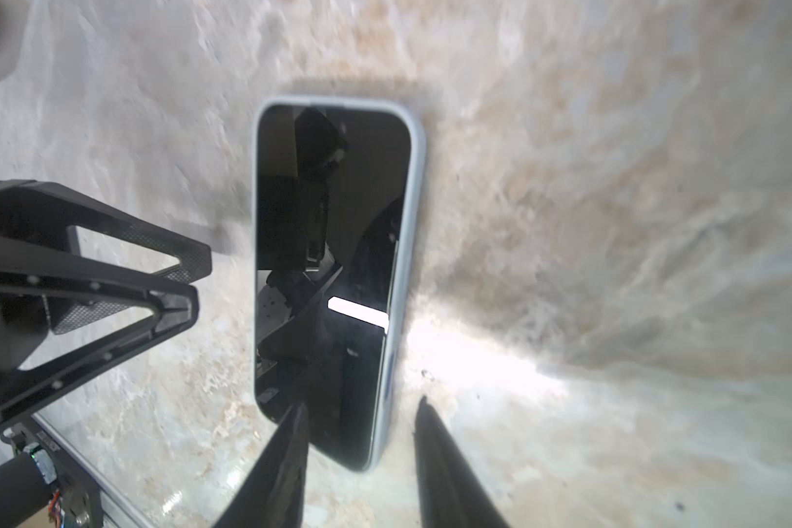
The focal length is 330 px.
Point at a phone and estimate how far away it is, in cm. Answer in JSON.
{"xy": [338, 156], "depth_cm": 12.3}
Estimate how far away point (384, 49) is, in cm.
11.9
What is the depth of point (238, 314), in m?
0.183
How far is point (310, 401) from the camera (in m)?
0.156
